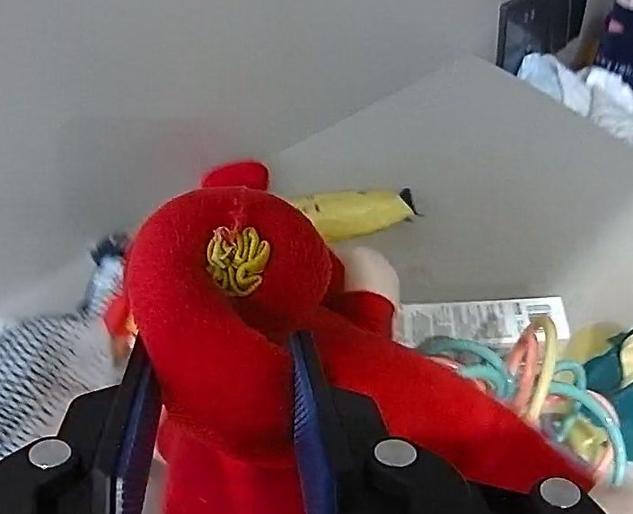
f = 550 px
How far away does the label card at (479, 318) sit from the point where this was shot? Answer in a sentence.
It's roughly 12.1 inches from the lens.
what is distance of the spot at (479, 58) to the camera
Answer in a sentence.
It's about 18.8 inches away.
From where the camera sits, does the white table at (538, 166) lie nearer than the banana toy at (353, 207)? (yes/no)
No.
What is the depth value of the spot at (543, 83)? Answer in a sentence.
The depth is 20.7 inches.
Along the viewing direction, how far away is the spot at (492, 239)? Tell me briefly.
13.7 inches from the camera.
depth of the spot at (253, 81)
Tell me briefly.
Estimated at 14.0 inches.
From where the camera is, is the spot at (447, 108) the more distant one compared to the spot at (350, 20)? (yes/no)
Yes.
